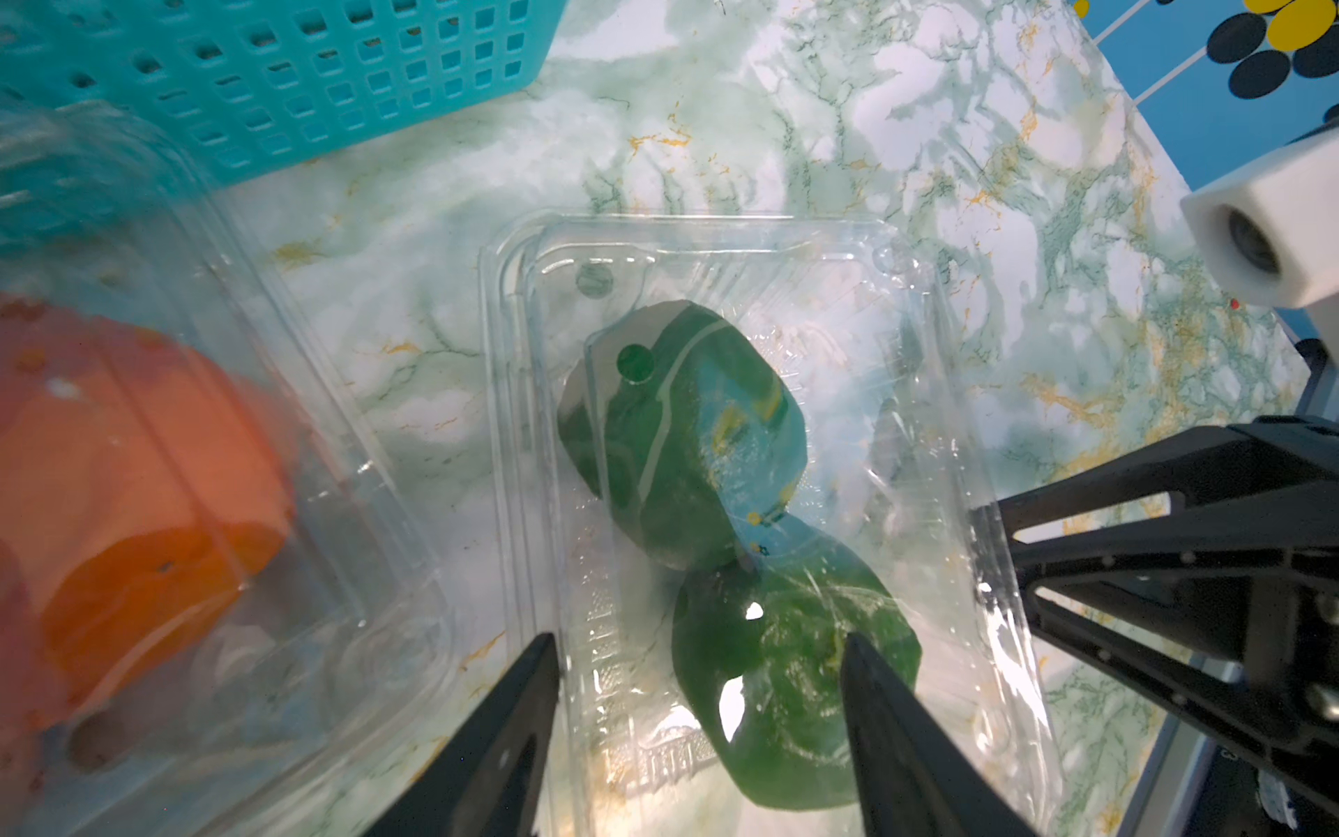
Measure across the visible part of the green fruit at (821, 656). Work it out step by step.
Actual span ≈ 6.2 cm
Edge pixels: (703, 730), (897, 609)
Span in the image = √((897 - 703)² + (730 - 609)²) = 229 px
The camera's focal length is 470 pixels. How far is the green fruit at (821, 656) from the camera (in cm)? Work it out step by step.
Depth = focal length × actual span / span in the image = 470 × 6.2 / 229 = 12.7 cm
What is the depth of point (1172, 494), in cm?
14.9
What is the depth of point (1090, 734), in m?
0.212
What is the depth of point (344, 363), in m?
0.149
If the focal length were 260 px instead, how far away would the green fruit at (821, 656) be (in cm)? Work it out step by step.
Depth = focal length × actual span / span in the image = 260 × 6.2 / 229 = 7.0 cm
